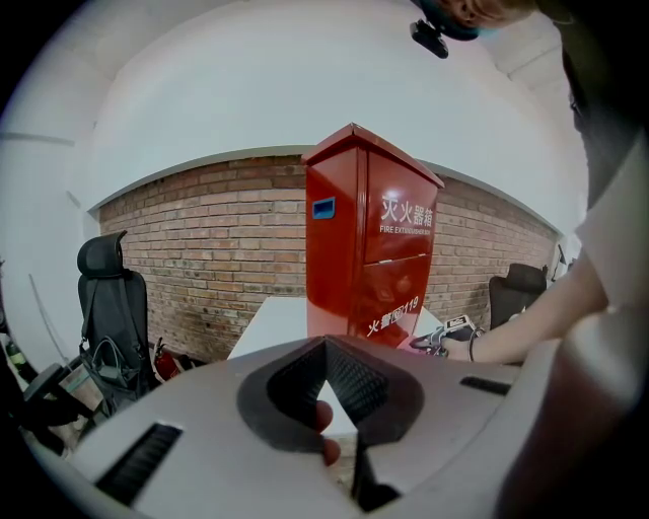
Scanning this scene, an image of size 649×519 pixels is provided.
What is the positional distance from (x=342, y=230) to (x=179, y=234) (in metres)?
0.975

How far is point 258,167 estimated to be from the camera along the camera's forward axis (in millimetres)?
637

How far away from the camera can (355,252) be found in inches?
9.38

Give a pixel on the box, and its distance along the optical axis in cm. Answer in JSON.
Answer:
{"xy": [370, 254], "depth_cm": 25.6}

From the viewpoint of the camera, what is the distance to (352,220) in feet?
0.756

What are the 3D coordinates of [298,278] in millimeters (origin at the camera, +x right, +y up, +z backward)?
(-122, -92, -771)

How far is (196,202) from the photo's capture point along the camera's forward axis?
26.01 inches

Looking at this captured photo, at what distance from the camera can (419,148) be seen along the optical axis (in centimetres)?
50.2

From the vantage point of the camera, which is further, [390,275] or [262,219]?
[262,219]

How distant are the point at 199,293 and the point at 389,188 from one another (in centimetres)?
108.3

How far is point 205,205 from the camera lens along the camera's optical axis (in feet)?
2.192

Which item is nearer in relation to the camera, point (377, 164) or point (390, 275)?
point (377, 164)

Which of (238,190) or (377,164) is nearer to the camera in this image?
(377,164)

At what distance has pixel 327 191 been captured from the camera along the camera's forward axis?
10.91 inches

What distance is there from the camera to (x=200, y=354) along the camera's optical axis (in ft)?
3.022

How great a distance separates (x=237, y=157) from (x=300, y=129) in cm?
31.2

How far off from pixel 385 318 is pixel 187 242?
3.371 ft

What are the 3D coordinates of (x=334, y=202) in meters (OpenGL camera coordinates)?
(0.020, 0.102, -0.259)
